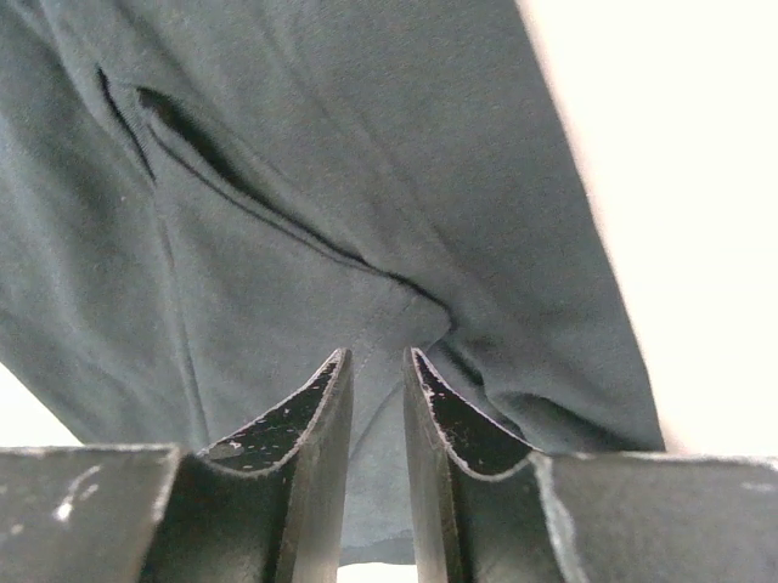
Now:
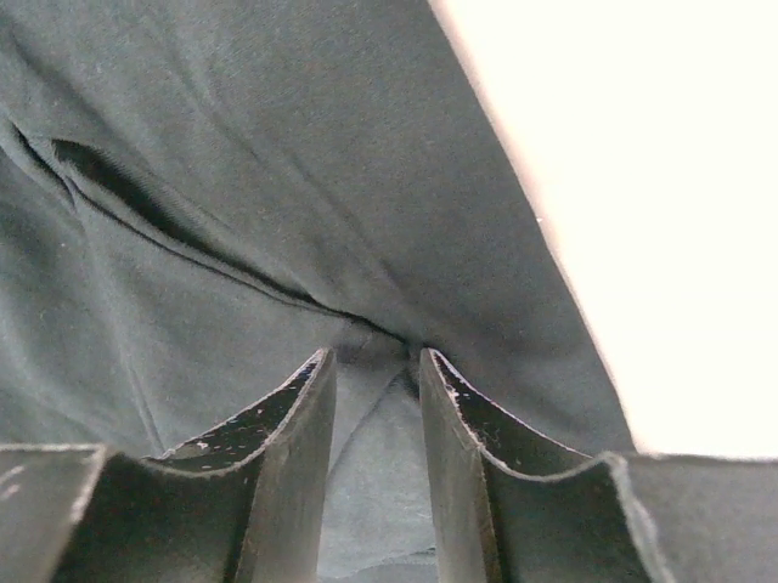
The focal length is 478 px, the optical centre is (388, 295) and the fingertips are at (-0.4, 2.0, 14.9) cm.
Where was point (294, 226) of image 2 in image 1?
[355, 185]
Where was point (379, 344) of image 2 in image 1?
[422, 308]
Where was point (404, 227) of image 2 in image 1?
[459, 191]
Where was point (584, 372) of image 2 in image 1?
[616, 344]
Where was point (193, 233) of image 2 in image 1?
[257, 188]
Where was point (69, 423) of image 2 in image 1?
[108, 378]
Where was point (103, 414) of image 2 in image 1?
[142, 371]
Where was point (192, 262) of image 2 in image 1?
[254, 216]
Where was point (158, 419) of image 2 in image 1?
[200, 374]
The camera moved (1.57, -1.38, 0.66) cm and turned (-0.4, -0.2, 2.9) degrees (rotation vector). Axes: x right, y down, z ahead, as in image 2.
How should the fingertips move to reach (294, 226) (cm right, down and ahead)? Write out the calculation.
In image 1: (355, 185)
Lens distortion: small
Without the rotation = (355, 185) rotated by (0.4, 0.2, -2.9) degrees = (351, 183)
Shift in x = 351 − 294 = 57 px
Pixels from centre = 351 − 388 = -37 px
Depth = (focal length × move right − pixels from centre × move ahead) ÷ shift = (478 × 1.57 − (-37) × 0.66) ÷ 57 = (750.46 − (-24.42)) ÷ 57 = 774.88 ÷ 57 = 13.6 cm
Right of the camera = (x − centre x) × depth ÷ focal length = (294 − 388) × 13.6 ÷ 478 = -2.7 cm
Down from the camera = (y − centre y) × depth ÷ focal length = (226 − 295) × 13.6 ÷ 478 = -2.0 cm
Offset = (right, down, depth) − fingertips = (-2.7, -2.0, 13.6) − (-0.4, 2.0, 14.9) = (-2.3, -4.0, -1.3) cm
Between the fingers? no
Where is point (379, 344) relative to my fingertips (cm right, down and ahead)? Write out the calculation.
In image 1: (422, 308)
Lens distortion: small
Without the rotation = (422, 308) rotated by (0.4, 0.2, -2.9) degrees = (424, 303)
Shift in x = 424 − 379 = 45 px
Pixels from centre = 424 − 388 = 36 px
Depth = (focal length × move right − pixels from centre × move ahead) ÷ shift = (478 × 1.57 − 36 × 0.66) ÷ 45 = (750.46 − 23.76) ÷ 45 = 726.7 ÷ 45 = 16.1 cm
Right of the camera = (x − centre x) × depth ÷ focal length = (379 − 388) × 16.1 ÷ 478 = -0.3 cm
Down from the camera = (y − centre y) × depth ÷ focal length = (344 − 295) × 16.1 ÷ 478 = 1.7 cm
Offset = (right, down, depth) − fingertips = (-0.3, 1.7, 16.1) − (-0.4, 2.0, 14.9) = (0.1, -0.3, 1.2) cm
Between the fingers? maybe
